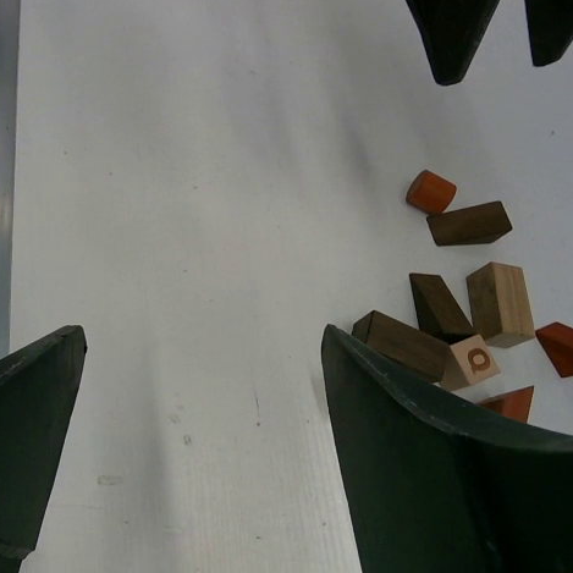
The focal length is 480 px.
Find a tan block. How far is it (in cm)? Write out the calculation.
Position in the image: (472, 364)
Endpoints: (445, 372), (489, 353)
Size in pixels = √((489 - 445)² + (372 - 353)²) = 48 px
Physical size ≈ 3.4 cm
Depth = focal length · physical size / size in pixels = 480 · 3.4 / 48 = 34.0 cm
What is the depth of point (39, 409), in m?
0.115
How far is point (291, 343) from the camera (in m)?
0.342
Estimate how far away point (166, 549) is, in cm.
27.4
